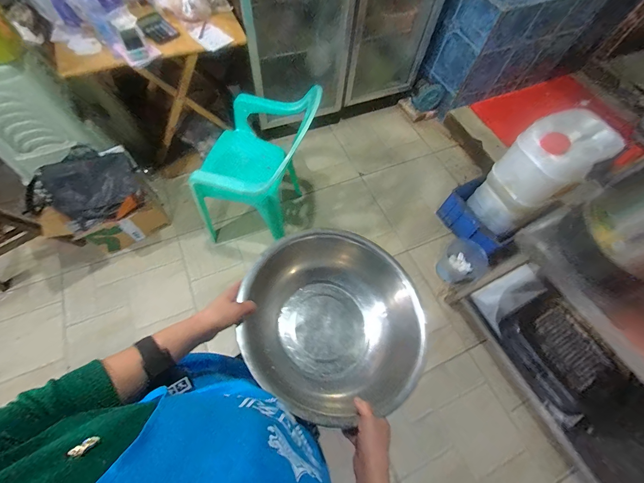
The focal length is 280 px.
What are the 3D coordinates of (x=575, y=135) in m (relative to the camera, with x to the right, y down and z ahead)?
(1.004, -0.418, 1.113)

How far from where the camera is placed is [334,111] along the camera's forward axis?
1860mm

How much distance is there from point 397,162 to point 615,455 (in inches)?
66.66

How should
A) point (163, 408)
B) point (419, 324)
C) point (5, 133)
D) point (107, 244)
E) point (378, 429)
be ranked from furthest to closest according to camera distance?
point (107, 244), point (5, 133), point (419, 324), point (378, 429), point (163, 408)

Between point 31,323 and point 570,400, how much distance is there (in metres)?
2.40

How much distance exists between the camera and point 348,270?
2.231 ft

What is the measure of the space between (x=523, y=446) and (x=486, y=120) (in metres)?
2.04

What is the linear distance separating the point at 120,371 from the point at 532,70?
2584mm

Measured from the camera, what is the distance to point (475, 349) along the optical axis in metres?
1.40

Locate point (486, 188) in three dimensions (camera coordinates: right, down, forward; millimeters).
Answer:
(847, -274, 1453)

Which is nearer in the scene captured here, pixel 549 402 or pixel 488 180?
pixel 549 402

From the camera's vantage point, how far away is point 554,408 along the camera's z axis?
3.906ft

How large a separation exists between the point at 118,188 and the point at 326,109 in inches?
49.57

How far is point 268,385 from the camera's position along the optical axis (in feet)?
1.60

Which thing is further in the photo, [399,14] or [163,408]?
[399,14]

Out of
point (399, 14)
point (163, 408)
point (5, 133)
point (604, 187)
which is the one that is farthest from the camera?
point (399, 14)

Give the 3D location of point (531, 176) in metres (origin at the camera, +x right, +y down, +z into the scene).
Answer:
(0.940, -0.289, 1.261)

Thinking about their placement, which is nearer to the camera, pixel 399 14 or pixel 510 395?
pixel 510 395

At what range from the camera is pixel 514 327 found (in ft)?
4.17

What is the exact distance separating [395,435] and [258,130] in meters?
1.78

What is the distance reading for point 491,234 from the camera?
58.03 inches

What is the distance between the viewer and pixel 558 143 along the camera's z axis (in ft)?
3.68

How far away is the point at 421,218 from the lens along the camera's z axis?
168.3 cm
